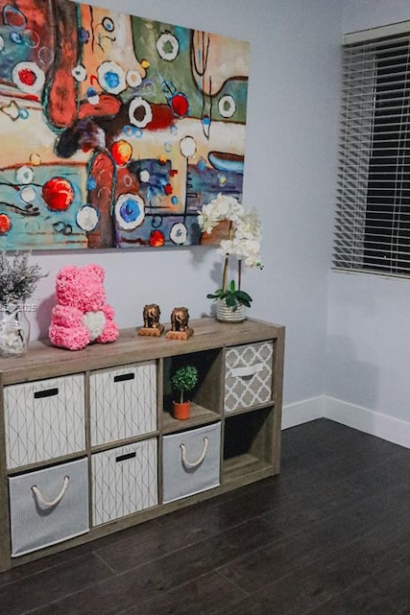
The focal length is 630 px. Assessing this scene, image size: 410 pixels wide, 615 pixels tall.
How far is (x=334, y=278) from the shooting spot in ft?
12.0

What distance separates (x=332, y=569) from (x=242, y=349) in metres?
0.97

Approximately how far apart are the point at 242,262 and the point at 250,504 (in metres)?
1.20

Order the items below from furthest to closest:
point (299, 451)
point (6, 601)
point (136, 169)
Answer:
point (299, 451)
point (136, 169)
point (6, 601)

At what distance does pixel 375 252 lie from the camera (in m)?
3.50

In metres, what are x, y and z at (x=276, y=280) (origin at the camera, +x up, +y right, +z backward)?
(0.15, 0.39, -3.40)

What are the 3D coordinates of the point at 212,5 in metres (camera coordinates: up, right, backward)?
(1.39, 0.04, -2.88)

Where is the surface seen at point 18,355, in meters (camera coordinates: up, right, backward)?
(-0.17, -0.67, -2.29)

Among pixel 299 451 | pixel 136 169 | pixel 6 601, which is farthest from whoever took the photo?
pixel 299 451

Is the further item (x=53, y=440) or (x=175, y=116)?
(x=175, y=116)

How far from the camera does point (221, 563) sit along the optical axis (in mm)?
2254

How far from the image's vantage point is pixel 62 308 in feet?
7.83

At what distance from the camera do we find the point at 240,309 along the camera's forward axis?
2995 millimetres

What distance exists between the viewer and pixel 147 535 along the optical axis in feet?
7.97

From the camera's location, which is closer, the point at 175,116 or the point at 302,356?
the point at 175,116

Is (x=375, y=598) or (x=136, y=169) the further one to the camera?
(x=136, y=169)

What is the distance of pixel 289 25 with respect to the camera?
3215mm

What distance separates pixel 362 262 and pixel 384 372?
63 cm

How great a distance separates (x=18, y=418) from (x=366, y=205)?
2.26 m

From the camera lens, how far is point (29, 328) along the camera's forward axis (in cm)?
238

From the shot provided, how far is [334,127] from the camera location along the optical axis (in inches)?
139

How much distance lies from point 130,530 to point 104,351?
717 mm

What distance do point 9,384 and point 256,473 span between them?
1.30m
